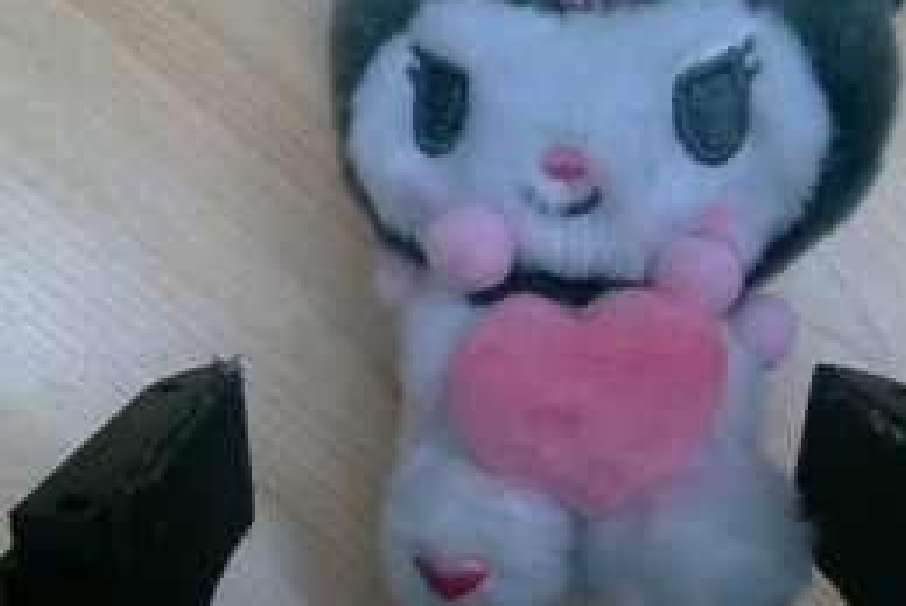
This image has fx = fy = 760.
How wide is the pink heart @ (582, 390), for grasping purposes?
28 mm
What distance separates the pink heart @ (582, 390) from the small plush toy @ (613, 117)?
31 mm
